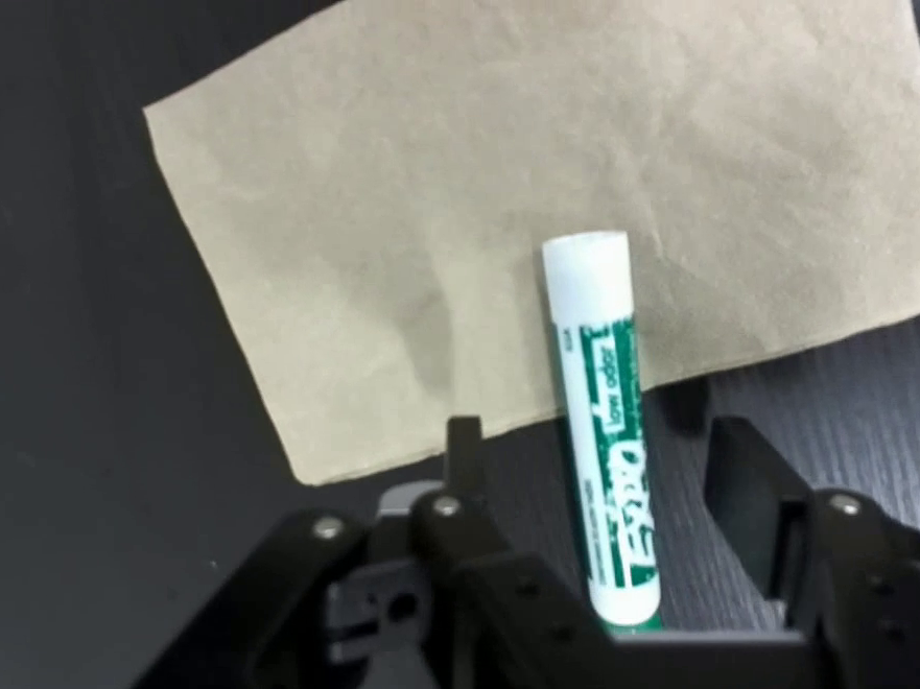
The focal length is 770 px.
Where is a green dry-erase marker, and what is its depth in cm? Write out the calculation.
Position in the image: (604, 427)
Endpoints: (569, 435), (644, 428)
Size in pixels = sqrt((644 - 569)^2 + (435 - 428)^2) = 75 px
Actual size ≈ 1.6 cm
Depth = focal length * actual size / size in pixels = 770 * 1.6 / 75 = 16.4 cm
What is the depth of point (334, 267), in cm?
18.5
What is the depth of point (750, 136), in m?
0.156
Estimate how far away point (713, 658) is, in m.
0.093
